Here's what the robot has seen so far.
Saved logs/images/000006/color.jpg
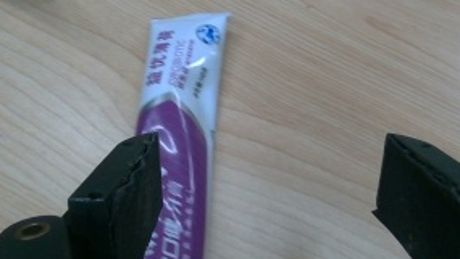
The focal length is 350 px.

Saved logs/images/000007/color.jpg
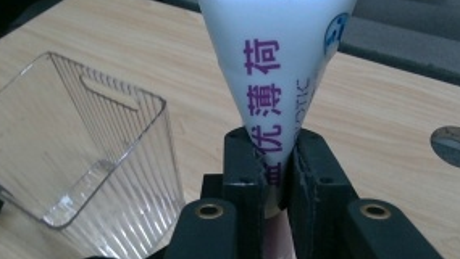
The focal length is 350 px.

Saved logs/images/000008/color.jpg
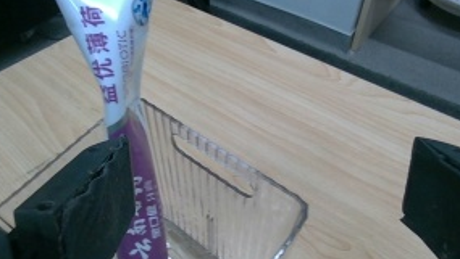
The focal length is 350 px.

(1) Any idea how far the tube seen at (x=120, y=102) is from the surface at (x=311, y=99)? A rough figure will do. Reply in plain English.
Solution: Straight-line distance, the tube seen at (x=120, y=102) to the surface at (x=311, y=99): 25 centimetres.
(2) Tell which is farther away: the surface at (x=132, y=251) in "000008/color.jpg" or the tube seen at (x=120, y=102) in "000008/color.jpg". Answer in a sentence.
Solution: Of the two, the surface at (x=132, y=251) in "000008/color.jpg" and the tube seen at (x=120, y=102) in "000008/color.jpg", the farther is the surface at (x=132, y=251) in "000008/color.jpg".
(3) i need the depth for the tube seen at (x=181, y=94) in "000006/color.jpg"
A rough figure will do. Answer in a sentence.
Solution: The tube seen at (x=181, y=94) in "000006/color.jpg" appears at a camera distance of 16 centimetres.
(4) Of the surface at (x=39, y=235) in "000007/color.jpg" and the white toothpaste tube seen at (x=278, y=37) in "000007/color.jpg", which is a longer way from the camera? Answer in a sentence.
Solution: Comparing how far the surface at (x=39, y=235) in "000007/color.jpg" and the white toothpaste tube seen at (x=278, y=37) in "000007/color.jpg" are from the camera, the farther is the surface at (x=39, y=235) in "000007/color.jpg".
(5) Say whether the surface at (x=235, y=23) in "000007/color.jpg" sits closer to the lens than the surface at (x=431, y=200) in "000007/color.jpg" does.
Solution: Yes
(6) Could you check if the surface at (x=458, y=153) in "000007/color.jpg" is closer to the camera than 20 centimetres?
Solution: No
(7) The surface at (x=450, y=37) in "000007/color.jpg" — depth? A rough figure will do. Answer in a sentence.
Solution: The estimated depth of the surface at (x=450, y=37) in "000007/color.jpg" from the camera is 134 centimetres.
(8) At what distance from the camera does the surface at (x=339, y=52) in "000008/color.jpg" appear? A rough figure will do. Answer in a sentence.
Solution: From the lens, the surface at (x=339, y=52) in "000008/color.jpg" is about 139 centimetres away.
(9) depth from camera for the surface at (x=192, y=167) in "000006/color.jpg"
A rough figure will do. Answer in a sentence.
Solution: The z-distance from the camera to the surface at (x=192, y=167) in "000006/color.jpg" is 15 centimetres.
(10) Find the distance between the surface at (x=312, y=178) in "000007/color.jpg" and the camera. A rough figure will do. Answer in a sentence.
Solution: From the lens, the surface at (x=312, y=178) in "000007/color.jpg" is about 8 centimetres away.
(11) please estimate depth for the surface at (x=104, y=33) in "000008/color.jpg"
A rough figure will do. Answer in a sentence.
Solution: The z-distance from the camera to the surface at (x=104, y=33) in "000008/color.jpg" is 14 centimetres.
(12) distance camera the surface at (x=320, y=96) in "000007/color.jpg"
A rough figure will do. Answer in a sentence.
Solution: By my estimate, the surface at (x=320, y=96) in "000007/color.jpg" is 36 centimetres from the camera.
